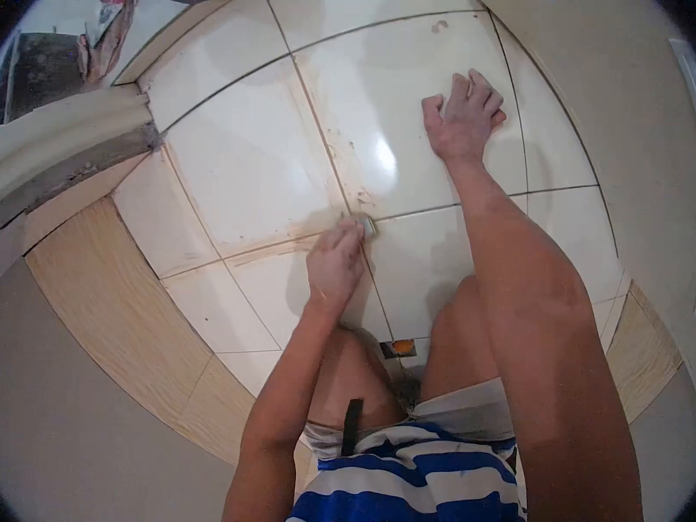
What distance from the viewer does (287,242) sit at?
49.0 cm

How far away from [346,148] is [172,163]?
34.8 centimetres

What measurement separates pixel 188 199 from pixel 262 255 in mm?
197

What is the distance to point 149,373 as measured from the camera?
51.1 centimetres

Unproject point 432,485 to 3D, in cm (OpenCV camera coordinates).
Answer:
(8.7, 22.8, 19.1)

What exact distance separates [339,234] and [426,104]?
223 millimetres

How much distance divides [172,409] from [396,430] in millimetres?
601

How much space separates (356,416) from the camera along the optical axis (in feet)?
1.362

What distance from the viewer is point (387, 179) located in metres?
0.396

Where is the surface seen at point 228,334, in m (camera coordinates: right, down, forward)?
(-0.334, 0.204, 0.680)

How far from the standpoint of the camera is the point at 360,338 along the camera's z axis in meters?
0.519

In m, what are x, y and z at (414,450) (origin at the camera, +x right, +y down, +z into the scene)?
(0.088, 0.248, 0.280)

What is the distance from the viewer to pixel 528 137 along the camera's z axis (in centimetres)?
31.0

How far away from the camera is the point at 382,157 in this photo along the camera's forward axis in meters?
0.377

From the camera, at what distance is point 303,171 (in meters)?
0.412

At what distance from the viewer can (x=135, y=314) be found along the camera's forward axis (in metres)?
0.519
